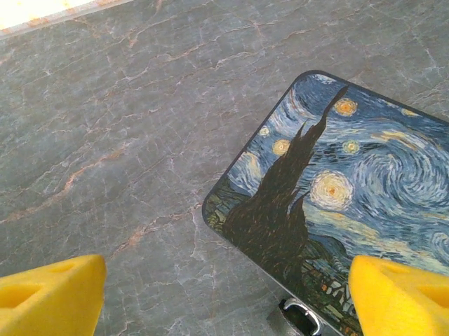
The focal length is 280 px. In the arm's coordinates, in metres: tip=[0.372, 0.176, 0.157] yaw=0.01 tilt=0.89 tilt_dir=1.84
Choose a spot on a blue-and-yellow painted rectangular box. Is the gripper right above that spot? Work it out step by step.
Blue-and-yellow painted rectangular box: at (351, 175)
Where the gripper would land: (263, 272)
Offset right in the picture ~ 0.054 m
Offset up in the picture ~ 0.051 m
Picture right, in the arm's axes = (cos(yaw), sin(yaw)) = (cos(0.01), sin(0.01)) = (1.000, 0.010)
Picture up, in the arm's axes = (-sin(yaw), cos(yaw)) = (-0.010, 1.000)
Move = offset right * picture right + offset up * picture up = 0.054 * (1.000, 0.010) + 0.051 * (-0.010, 1.000) = (0.053, 0.052) m
Goal = tip + move = (0.372, 0.176) + (0.053, 0.052) = (0.425, 0.228) m
Distance to move = sqrt(0.053**2 + 0.052**2) = 0.074 m
Lined up (within 0.02 m)? 0.074 >= 0.02, so no
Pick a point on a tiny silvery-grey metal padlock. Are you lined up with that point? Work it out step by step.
Tiny silvery-grey metal padlock: at (299, 316)
Where the gripper would land: (263, 272)
Offset right in the picture ~ 0.015 m
Offset up in the picture ~ -0.026 m
Picture right, in the arm's axes = (cos(yaw), sin(yaw)) = (cos(0.01), sin(0.01)) = (1.000, 0.010)
Picture up, in the arm's axes = (-sin(yaw), cos(yaw)) = (-0.010, 1.000)
Move = offset right * picture right + offset up * picture up = 0.015 * (1.000, 0.010) + (-0.026) * (-0.010, 1.000) = (0.015, -0.026) m
Goal = tip + move = (0.372, 0.176) + (0.015, -0.026) = (0.387, 0.150) m
Distance to move = sqrt(0.015**2 + (-0.026)**2) = 0.030 m
Lined up (within 0.02 m)? 0.030 >= 0.02, so no
